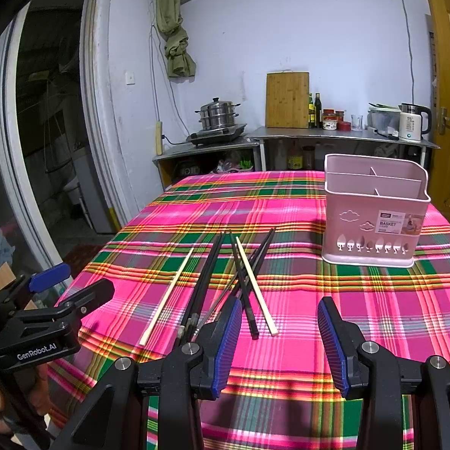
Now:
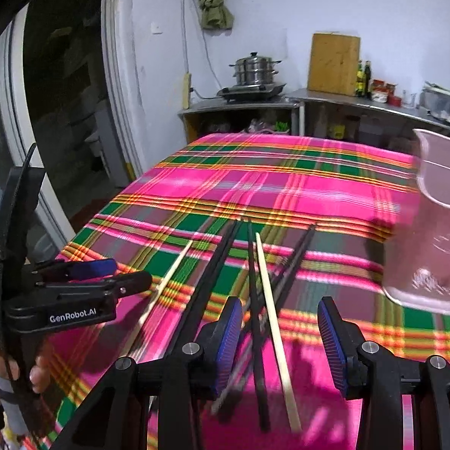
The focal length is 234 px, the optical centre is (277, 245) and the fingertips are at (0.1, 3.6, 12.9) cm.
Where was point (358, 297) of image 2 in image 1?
[305, 264]
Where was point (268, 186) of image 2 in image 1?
[240, 210]
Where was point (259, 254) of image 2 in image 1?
[240, 249]
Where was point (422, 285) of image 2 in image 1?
[344, 247]
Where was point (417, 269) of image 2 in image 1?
[338, 237]
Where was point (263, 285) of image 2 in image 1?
[244, 264]
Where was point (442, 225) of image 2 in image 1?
[340, 205]
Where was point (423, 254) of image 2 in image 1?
[337, 227]
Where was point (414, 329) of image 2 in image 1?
[345, 275]
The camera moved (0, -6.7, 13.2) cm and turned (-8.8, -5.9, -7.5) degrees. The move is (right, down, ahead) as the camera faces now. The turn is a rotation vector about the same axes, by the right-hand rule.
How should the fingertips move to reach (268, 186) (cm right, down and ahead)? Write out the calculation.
In image 1: (240, 210)
Lens distortion: small
Without the rotation = (240, 210) rotated by (8.8, 5.9, 7.5) degrees = (271, 170)
Parallax in y = 170 - 186 = -16 px
Pixels from centre = 170 - 245 = -75 px
Depth = (focal length × move down - pixels from centre × move ahead) / parallax = (234 × (-6.7) - (-75) × 13.2) / (-16) = (-1567.8 - (-990)) / (-16) = -577.8 / (-16) = 36.1 cm
Right of the camera ≈ -1.4 cm
Down from the camera ≈ -9.4 cm
From the fingertips = (right, down, depth) - fingertips = (-1.4, -9.4, 36.1) - (0.1, 3.6, 12.9) = (-1.5, -13.0, 23.2) cm
Between the fingers? no
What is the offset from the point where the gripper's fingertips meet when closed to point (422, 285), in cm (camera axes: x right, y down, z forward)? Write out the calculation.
In image 1: (344, 247)
Lens distortion: too large to triangulate
Estimated depth ≈ 18.0 cm
Right of the camera ≈ 13.0 cm
Down from the camera ≈ 3.5 cm
From the fingertips = (right, down, depth) - fingertips = (13.0, 3.5, 18.0) - (0.1, 3.6, 12.9) = (12.9, -0.1, 5.1) cm
Between the fingers? no
